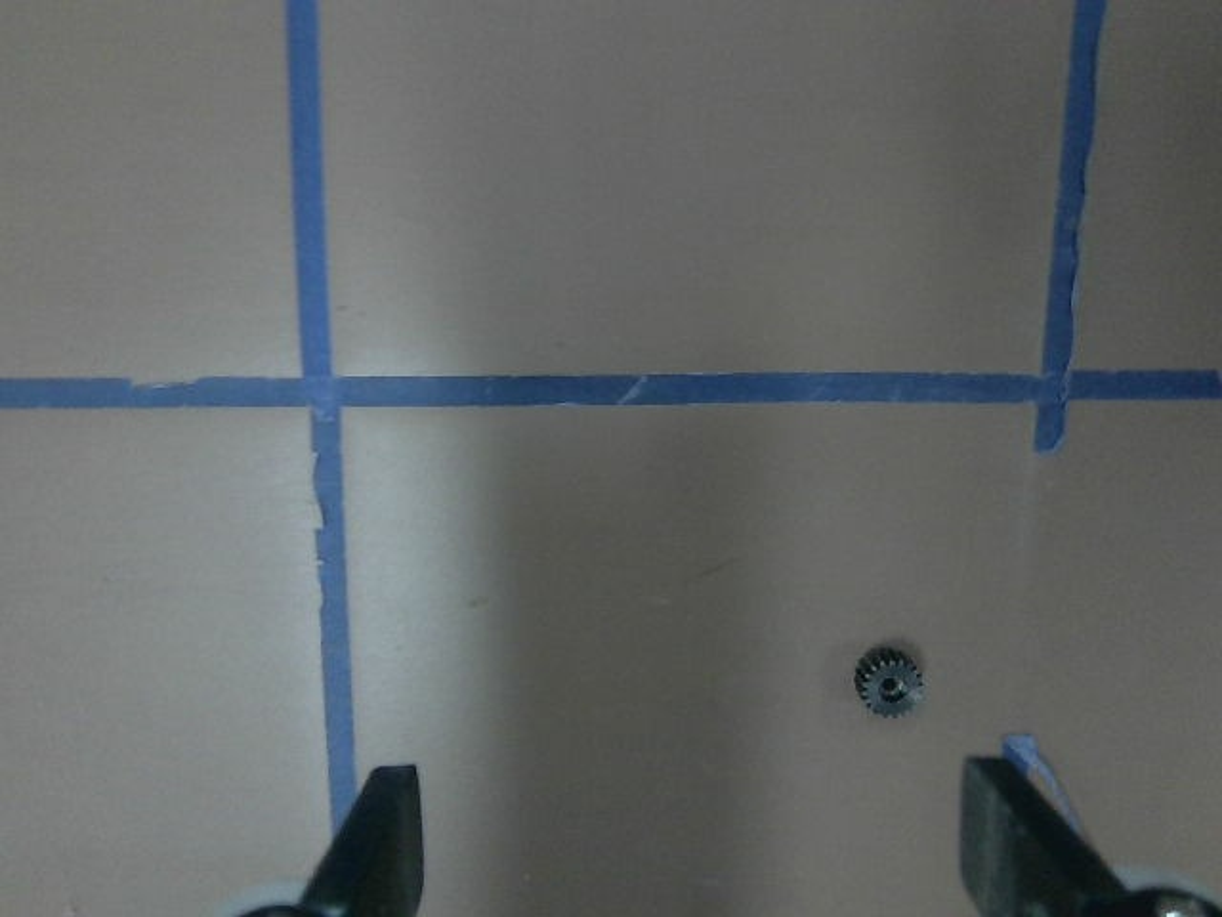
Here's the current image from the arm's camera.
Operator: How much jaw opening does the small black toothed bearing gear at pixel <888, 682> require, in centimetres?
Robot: about 2.3 centimetres
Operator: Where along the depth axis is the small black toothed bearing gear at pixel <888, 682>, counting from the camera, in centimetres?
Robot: about 31.0 centimetres
